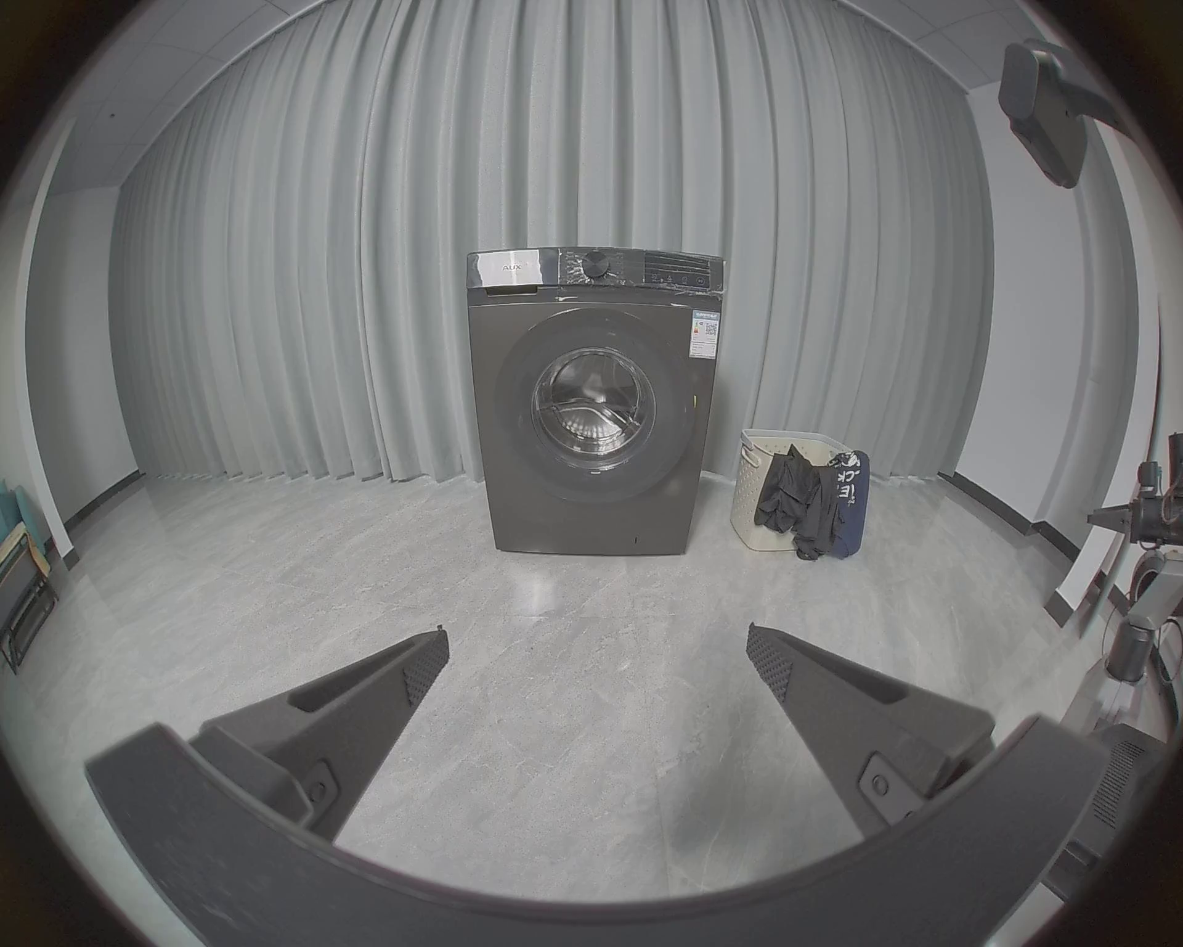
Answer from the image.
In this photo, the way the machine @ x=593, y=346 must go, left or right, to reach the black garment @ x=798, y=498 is right.
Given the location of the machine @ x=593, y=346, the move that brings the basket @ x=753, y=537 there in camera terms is 0.525 m left, 0.499 m up and 0.271 m back.
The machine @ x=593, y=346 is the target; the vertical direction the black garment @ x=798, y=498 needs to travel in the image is up.
